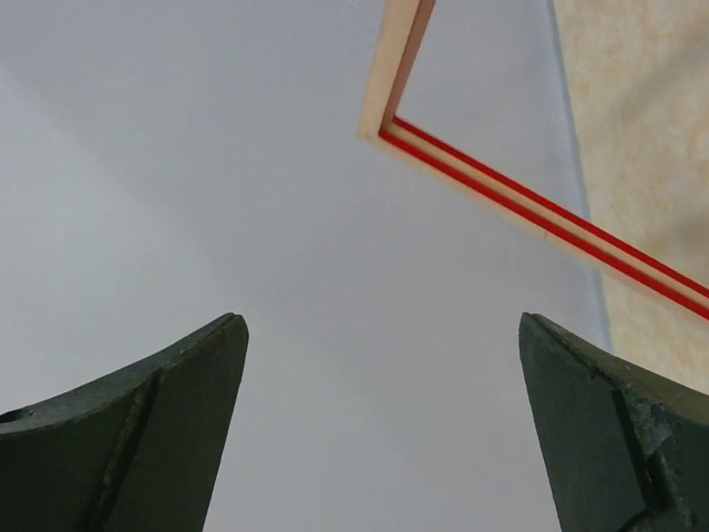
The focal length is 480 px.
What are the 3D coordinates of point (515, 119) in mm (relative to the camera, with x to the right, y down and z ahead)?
(202, -183, 584)

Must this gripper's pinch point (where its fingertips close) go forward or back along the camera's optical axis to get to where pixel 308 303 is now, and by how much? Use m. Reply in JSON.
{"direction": "forward", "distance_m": 0.369}

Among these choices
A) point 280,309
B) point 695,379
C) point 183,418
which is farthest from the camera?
point 280,309

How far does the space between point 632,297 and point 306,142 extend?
39.0cm

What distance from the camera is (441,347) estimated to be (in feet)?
1.72

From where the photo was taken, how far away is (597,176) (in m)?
0.52

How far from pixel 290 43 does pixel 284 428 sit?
436 millimetres

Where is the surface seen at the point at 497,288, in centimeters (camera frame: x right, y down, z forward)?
(16.6, 2.6, 54.2)

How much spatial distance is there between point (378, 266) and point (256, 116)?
21.8 cm

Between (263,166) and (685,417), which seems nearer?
(685,417)

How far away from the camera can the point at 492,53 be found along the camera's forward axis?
0.60 meters

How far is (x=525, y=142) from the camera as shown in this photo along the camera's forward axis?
22.82 inches

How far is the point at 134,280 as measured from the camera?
50.2cm

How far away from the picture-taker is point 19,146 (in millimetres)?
508

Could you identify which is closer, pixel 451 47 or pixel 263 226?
pixel 263 226

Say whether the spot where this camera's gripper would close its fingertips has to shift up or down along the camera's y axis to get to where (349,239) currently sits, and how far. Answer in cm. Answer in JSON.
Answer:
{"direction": "up", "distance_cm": 4.8}

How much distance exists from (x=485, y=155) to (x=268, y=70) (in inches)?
10.82

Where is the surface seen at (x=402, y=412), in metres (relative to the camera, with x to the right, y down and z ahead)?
(0.052, 0.156, 0.507)

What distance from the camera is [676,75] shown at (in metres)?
0.40

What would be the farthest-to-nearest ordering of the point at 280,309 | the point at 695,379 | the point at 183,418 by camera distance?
the point at 280,309, the point at 695,379, the point at 183,418

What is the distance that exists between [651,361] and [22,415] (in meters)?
0.52

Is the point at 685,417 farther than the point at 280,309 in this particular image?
No

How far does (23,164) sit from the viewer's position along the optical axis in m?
0.51

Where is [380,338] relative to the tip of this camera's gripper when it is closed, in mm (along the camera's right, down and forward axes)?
(20, 59, 370)

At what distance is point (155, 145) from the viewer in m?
0.53

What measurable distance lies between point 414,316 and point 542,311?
151mm

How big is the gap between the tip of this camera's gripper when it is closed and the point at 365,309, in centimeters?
37.5
